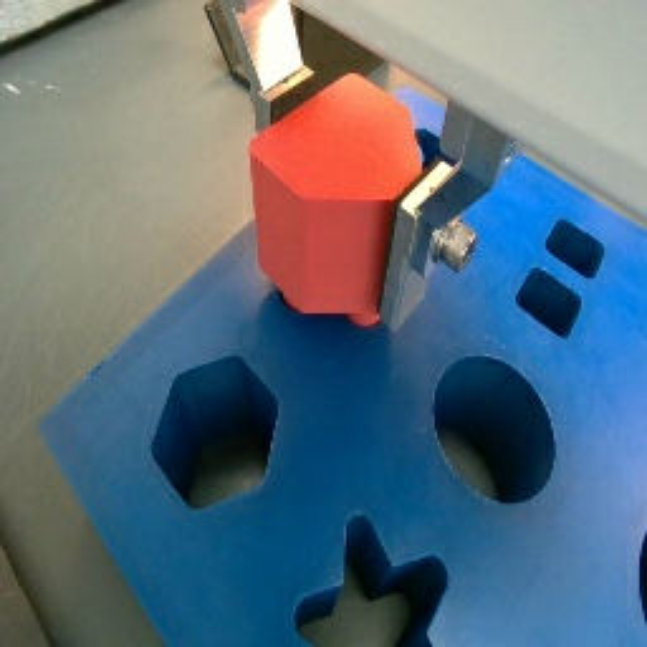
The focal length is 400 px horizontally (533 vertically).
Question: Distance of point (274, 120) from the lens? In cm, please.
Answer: 13.3 cm.

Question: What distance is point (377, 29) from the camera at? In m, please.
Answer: 0.077 m.

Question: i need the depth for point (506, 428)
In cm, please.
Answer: 16.5 cm.

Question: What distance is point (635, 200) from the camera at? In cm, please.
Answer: 5.9 cm.

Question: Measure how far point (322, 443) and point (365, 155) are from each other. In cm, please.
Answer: 7.3 cm.

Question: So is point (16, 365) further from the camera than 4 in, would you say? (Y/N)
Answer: Y.

